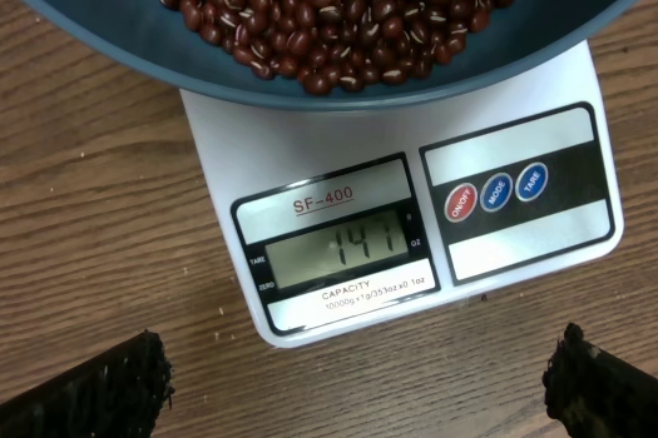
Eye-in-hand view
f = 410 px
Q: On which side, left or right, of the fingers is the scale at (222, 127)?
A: Left, no doubt.
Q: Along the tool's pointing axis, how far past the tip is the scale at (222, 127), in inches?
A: About 3.0 inches along the axis.
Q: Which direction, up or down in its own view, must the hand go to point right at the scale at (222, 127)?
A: That's a move up.
